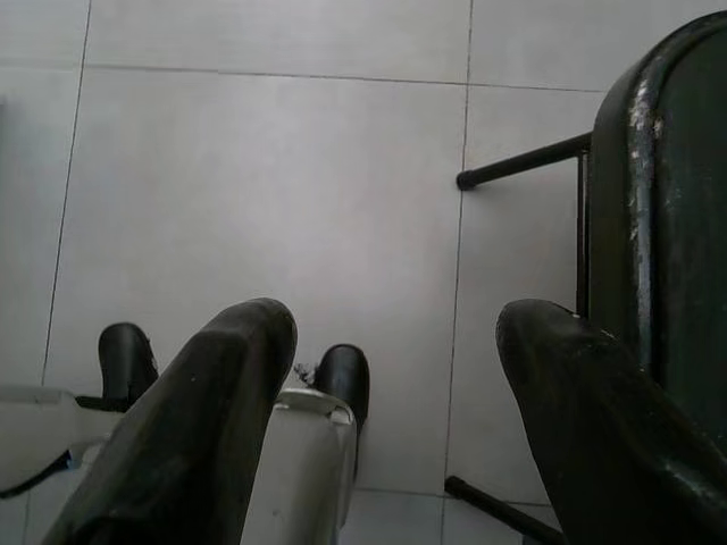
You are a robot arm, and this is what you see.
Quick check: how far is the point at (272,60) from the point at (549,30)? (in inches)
15.3 inches.
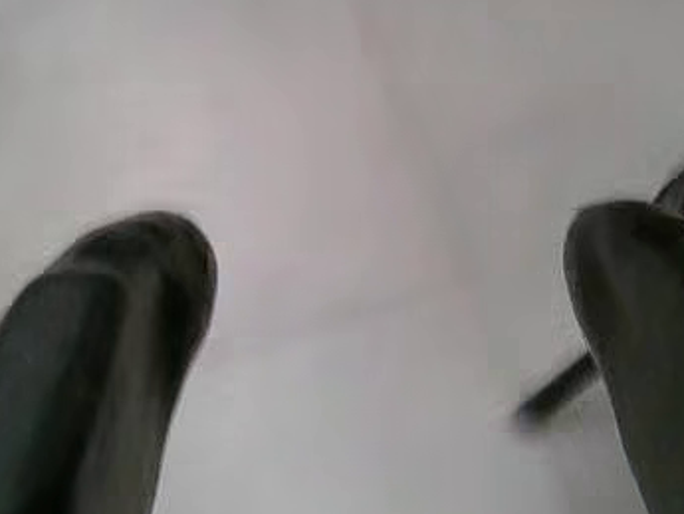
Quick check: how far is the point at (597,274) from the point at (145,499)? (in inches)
2.1 inches.
